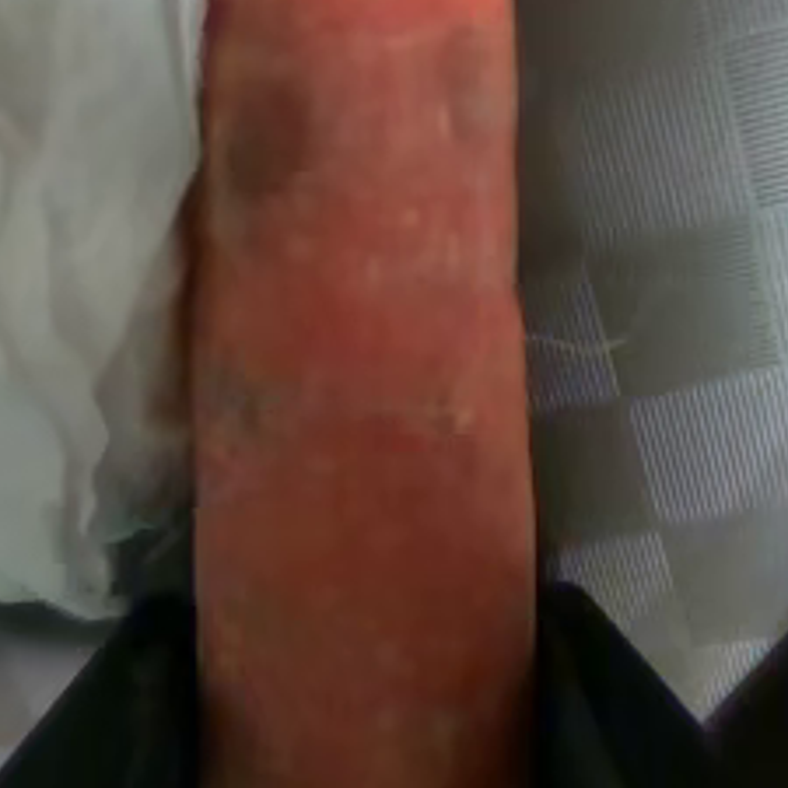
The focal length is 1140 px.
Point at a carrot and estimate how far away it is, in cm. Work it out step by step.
Pixel: (362, 401)
Edge pixels: (200, 247), (512, 237)
Size in the image = sqrt((512 - 200)^2 + (247 - 237)^2) = 312 px
Real size: about 2.0 cm
Distance = focal length * real size / size in the image = 1140 * 2.0 / 312 = 7.3 cm
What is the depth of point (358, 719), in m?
0.075
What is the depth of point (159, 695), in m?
0.073
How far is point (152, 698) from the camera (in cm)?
7.2
